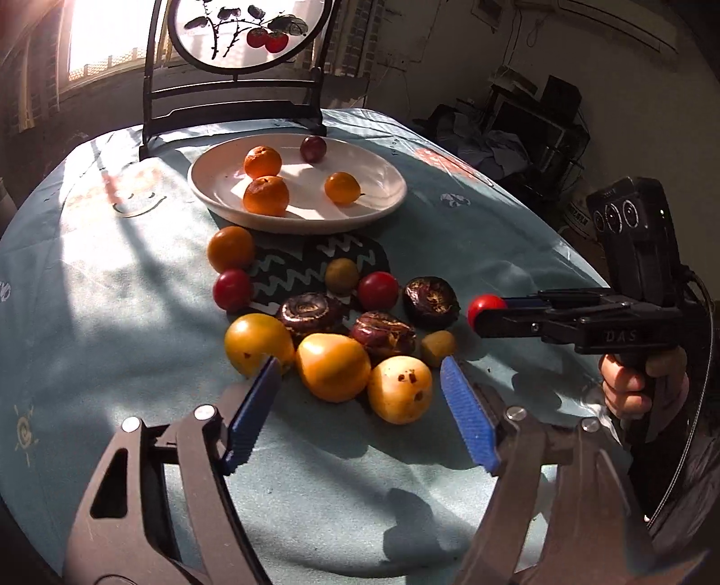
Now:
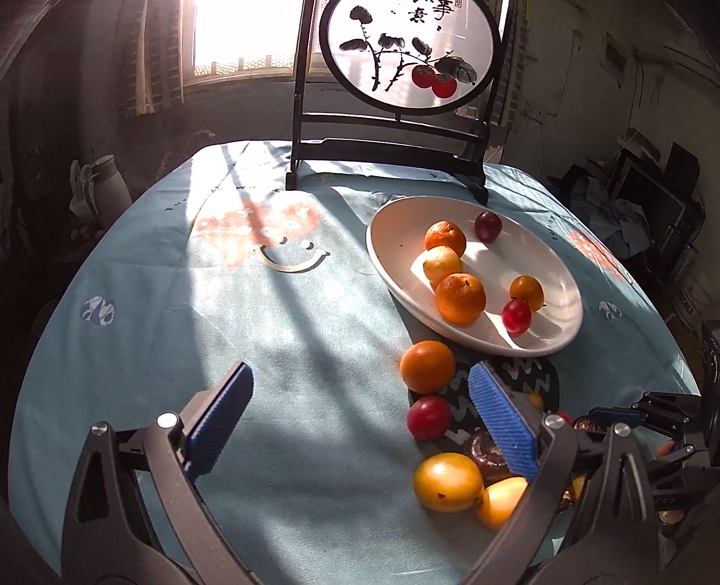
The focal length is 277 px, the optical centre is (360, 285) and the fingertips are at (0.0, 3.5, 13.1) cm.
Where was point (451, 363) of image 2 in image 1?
[249, 241]
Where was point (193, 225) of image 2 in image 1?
[64, 204]
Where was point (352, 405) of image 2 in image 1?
[172, 296]
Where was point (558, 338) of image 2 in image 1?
[371, 213]
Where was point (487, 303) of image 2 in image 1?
[292, 197]
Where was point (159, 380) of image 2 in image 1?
[40, 323]
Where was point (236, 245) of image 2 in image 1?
[95, 208]
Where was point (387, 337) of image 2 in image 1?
[203, 241]
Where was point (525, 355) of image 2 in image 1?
[331, 230]
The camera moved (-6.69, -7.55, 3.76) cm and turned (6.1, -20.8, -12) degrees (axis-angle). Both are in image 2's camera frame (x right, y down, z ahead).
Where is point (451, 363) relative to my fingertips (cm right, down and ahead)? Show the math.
Match in image 1: (249, 241)
Lens distortion: too large to triangulate
Depth by eye ≈ 18.1 cm
Right of the camera ≈ 6.4 cm
Down from the camera ≈ 5.5 cm
Offset = (right, down, depth) - fingertips = (6.4, 5.5, 18.1) - (0.0, 3.5, 13.1) = (6.4, 2.0, 5.0) cm
Would the fingertips close on that exact spot? no
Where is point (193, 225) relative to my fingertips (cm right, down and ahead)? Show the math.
Match in image 1: (64, 204)
Lens distortion: too large to triangulate
Depth by eye ≈ 28.0 cm
Right of the camera ≈ -19.7 cm
Down from the camera ≈ -7.1 cm
Offset = (right, down, depth) - fingertips = (-19.7, -7.1, 28.0) - (0.0, 3.5, 13.1) = (-19.7, -10.6, 14.9) cm
Would the fingertips close on that exact spot? no
